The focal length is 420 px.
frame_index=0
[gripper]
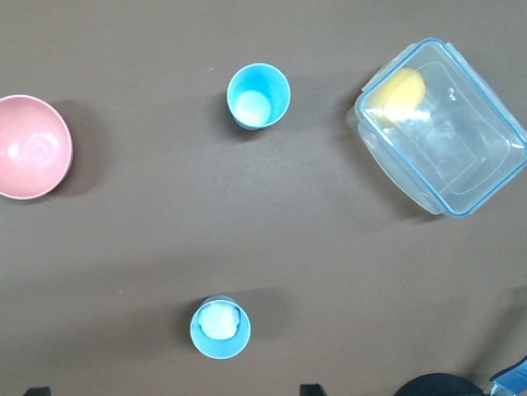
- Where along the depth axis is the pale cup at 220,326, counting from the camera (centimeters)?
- Around 58.4 centimetres.
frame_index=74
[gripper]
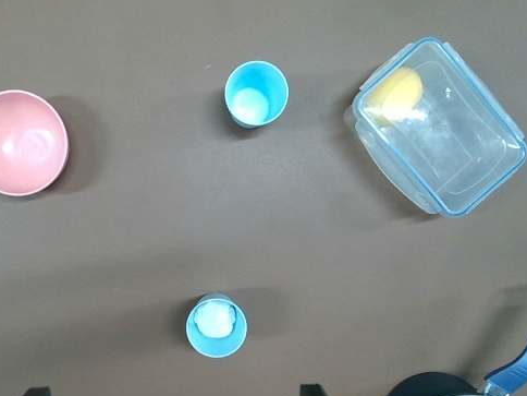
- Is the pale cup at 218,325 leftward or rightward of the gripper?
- Going by the photo, right.
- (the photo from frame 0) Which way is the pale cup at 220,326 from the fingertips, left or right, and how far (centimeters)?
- 3.6 centimetres to the right to line up with the pale cup at 220,326.
